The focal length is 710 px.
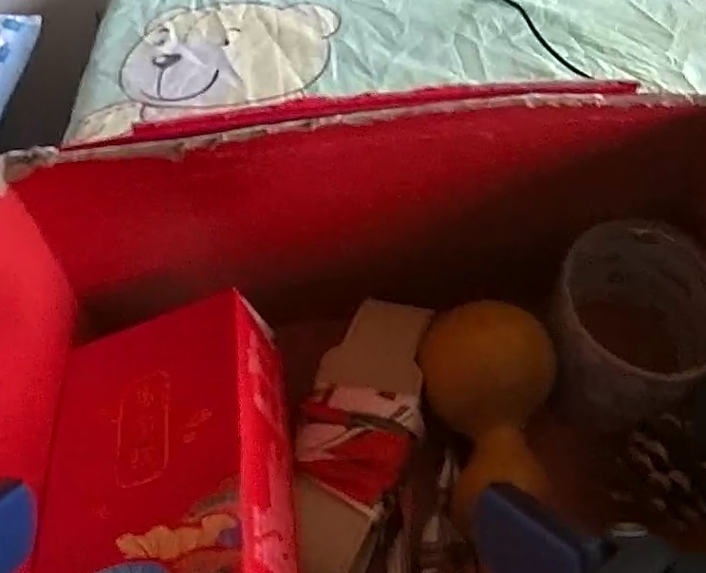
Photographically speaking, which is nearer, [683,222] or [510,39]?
[683,222]

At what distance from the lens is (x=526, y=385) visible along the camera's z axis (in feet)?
0.87

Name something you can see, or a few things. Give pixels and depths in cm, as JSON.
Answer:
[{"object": "grey pot", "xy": [641, 311], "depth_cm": 31.9}, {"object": "crumpled red-and-white packet", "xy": [357, 434], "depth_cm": 26.4}, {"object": "open red cardboard box", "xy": [19, 292], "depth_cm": 22.8}, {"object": "pine cone", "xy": [670, 468], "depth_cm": 24.5}, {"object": "orange gourd", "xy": [490, 378], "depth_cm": 26.4}, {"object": "red printed carton", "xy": [161, 472], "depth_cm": 22.2}]

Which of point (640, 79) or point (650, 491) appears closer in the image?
point (650, 491)

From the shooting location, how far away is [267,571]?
7.82 inches

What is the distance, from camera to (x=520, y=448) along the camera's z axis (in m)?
0.26

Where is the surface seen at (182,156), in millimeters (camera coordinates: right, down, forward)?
(-58, -45, 237)

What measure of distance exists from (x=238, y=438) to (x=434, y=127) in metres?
0.12

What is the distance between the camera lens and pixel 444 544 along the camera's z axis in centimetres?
26.0

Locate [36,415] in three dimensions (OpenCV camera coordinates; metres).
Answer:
(-0.112, 0.046, 0.232)

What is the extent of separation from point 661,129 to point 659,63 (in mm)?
234

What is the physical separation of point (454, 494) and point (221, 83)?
28.7 cm

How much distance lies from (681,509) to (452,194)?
0.496 ft

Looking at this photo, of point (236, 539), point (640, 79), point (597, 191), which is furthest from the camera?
point (640, 79)

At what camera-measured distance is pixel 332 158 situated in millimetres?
248

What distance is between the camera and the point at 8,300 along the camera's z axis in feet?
0.72

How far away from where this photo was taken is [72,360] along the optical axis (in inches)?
10.64

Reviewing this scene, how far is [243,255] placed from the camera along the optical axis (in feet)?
0.91
